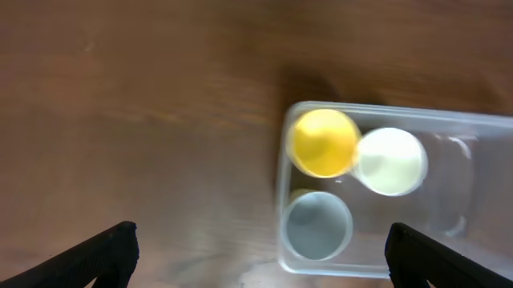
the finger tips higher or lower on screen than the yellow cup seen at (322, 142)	lower
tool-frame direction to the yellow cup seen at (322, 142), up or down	down
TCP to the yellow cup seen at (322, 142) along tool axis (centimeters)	19.8
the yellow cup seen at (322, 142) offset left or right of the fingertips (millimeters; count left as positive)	-73
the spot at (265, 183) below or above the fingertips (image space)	above
